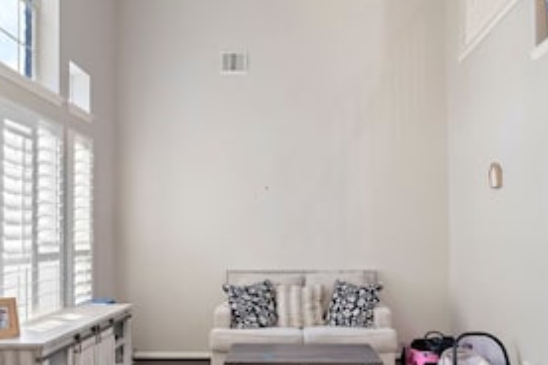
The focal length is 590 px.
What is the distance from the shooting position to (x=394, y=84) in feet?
19.9

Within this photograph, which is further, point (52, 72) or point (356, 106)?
point (356, 106)

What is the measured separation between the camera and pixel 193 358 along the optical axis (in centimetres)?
587

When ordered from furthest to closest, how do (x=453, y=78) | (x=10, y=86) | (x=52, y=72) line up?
(x=453, y=78) → (x=52, y=72) → (x=10, y=86)

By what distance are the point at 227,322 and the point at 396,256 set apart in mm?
1869

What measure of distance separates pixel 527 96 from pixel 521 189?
0.63 m

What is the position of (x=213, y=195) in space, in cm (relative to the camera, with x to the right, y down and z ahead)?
(-62, 15, 606)

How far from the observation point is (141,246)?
19.7 ft

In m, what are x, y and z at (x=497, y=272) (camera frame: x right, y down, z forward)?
(1.75, 0.72, 4.49)

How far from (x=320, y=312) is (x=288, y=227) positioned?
961 millimetres

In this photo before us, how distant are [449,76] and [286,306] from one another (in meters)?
2.80

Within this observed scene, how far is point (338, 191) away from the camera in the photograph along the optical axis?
6.02 metres

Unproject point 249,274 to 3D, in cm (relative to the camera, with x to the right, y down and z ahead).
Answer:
(-24, 94, 581)

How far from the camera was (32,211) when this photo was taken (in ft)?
13.4

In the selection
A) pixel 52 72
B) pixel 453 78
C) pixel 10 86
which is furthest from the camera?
pixel 453 78

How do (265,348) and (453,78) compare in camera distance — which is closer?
(265,348)

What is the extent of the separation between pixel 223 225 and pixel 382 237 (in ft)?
5.37

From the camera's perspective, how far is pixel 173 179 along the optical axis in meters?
6.08

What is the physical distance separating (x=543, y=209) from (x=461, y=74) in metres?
2.18

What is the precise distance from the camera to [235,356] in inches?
154

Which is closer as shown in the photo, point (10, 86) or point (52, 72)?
point (10, 86)

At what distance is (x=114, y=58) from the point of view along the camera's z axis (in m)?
6.09

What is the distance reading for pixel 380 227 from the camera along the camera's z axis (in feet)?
19.6
